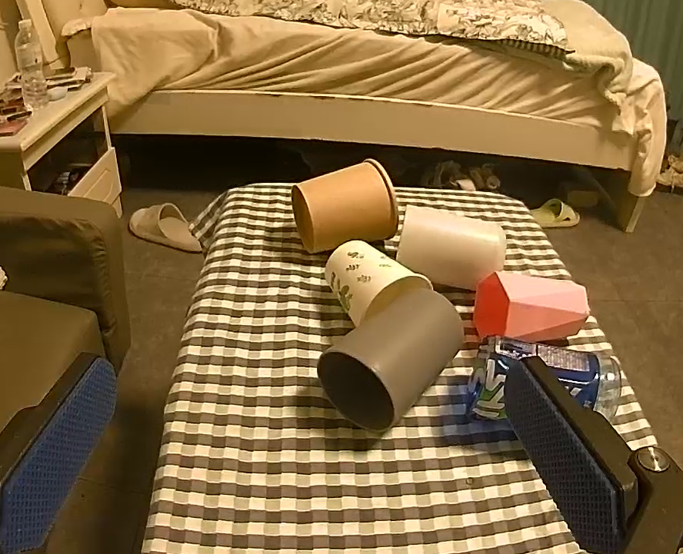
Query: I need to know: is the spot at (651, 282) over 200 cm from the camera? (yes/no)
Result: no
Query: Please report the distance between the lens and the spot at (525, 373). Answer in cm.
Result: Estimated at 10.8 cm.
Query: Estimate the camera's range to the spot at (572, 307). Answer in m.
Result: Roughly 0.388 m.
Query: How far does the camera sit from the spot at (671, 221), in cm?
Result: About 167.1 cm.
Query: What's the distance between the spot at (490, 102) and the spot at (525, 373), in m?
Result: Roughly 1.342 m.
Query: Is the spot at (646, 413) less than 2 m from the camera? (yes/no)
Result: yes
